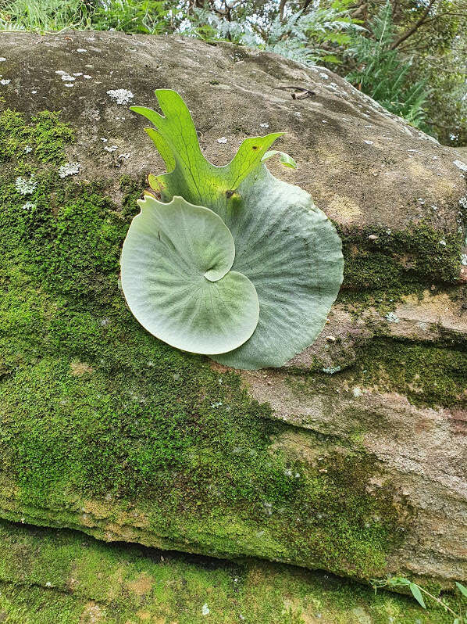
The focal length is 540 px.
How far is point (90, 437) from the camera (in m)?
0.49
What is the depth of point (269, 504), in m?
0.48
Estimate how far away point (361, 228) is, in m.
0.55
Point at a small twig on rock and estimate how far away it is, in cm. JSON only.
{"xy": [301, 92], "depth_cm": 80.5}
